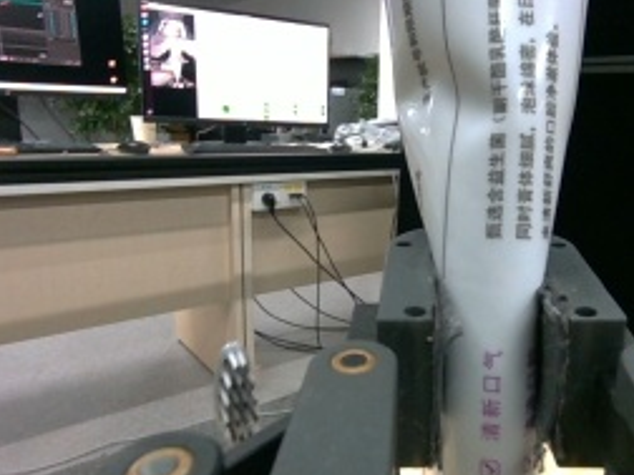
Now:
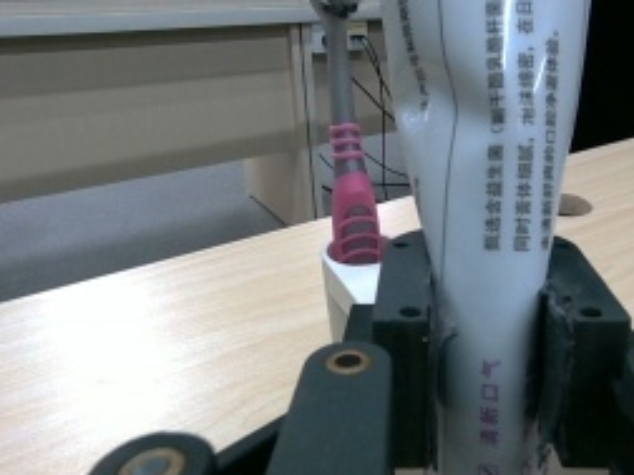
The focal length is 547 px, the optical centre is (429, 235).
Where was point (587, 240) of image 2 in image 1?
hidden
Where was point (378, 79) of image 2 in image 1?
[315, 235]
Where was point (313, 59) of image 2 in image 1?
[252, 215]
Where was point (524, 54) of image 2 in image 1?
moved
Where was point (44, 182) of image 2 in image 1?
out of view
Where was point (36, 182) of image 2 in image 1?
out of view
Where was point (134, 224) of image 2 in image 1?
[47, 375]
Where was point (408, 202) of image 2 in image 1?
hidden
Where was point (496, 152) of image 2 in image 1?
moved
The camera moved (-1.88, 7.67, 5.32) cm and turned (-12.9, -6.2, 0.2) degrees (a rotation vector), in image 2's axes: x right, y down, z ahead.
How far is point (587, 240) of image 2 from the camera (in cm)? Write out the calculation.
In image 1: hidden, so can't triangulate
Depth ≈ 37.4 cm
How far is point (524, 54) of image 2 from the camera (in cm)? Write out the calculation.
In image 1: it moved, so can't triangulate
Depth ≈ 7.7 cm
